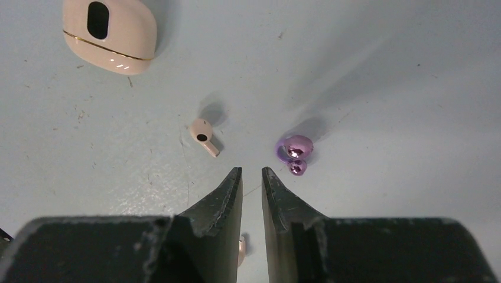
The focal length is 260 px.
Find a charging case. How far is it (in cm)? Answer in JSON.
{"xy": [109, 26], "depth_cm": 13.9}
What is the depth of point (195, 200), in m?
0.214
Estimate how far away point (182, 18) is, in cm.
15.4
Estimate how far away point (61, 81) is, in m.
0.184
